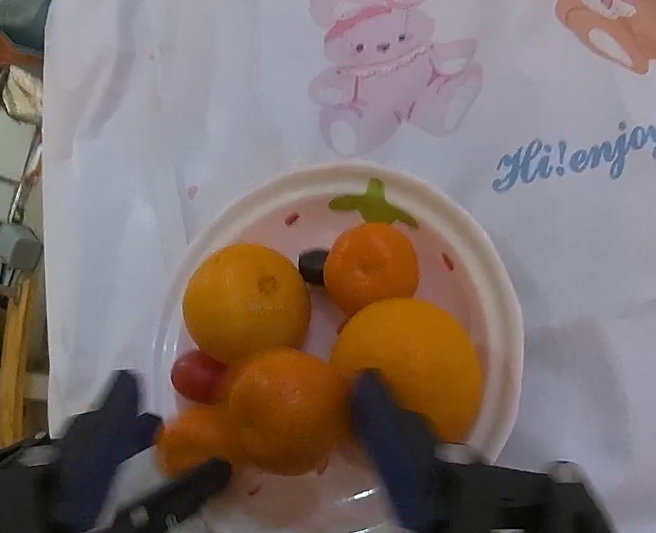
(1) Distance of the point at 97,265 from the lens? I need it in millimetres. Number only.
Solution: 275
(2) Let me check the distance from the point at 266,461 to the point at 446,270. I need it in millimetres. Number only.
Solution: 109
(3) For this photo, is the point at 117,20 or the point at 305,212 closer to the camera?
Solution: point at 305,212
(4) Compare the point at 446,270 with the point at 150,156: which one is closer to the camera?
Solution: point at 446,270
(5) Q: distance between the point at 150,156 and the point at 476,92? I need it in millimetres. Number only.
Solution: 248
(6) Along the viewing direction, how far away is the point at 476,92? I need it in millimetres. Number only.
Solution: 187
